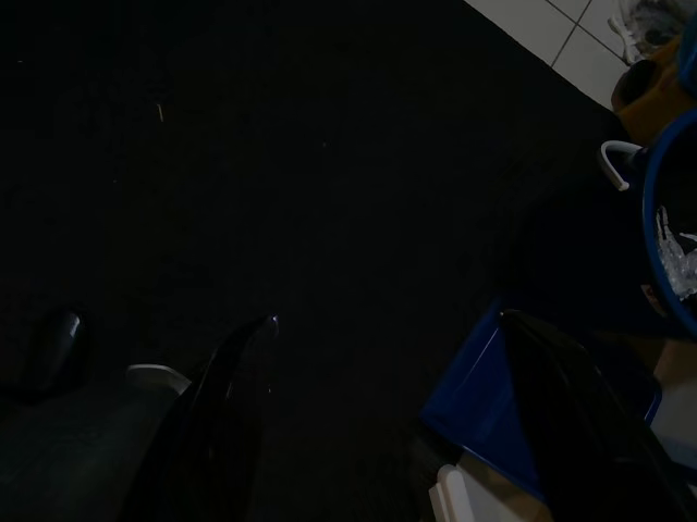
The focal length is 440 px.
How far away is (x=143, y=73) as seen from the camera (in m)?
0.623

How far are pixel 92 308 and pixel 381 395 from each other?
1.339 feet

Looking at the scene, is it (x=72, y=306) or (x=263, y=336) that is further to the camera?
(x=72, y=306)

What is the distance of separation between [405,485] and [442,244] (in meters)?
0.349

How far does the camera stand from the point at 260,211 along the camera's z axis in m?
0.630

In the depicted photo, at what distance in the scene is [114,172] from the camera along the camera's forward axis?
0.603 m

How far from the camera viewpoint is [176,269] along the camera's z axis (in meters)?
0.607

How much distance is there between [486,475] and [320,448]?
0.233 m

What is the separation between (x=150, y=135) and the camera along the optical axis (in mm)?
615

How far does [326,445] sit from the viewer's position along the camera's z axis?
605mm

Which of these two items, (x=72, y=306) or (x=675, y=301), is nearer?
(x=675, y=301)

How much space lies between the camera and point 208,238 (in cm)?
61.7

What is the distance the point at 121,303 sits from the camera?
0.586m

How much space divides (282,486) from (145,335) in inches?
10.72

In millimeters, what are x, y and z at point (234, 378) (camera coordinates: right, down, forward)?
(-21, 22, 80)

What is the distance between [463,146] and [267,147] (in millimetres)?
311

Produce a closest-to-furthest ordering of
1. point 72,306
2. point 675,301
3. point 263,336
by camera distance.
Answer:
point 263,336
point 675,301
point 72,306

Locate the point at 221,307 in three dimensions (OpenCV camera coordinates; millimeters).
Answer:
(-176, 71, 609)

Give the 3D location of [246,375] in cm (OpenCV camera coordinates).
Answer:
(-2.0, 2.4, 8.7)

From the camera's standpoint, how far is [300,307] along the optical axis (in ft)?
2.042

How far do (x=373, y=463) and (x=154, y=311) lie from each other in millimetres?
364

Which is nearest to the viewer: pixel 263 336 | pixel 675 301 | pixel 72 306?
pixel 263 336

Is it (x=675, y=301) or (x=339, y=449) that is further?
(x=339, y=449)
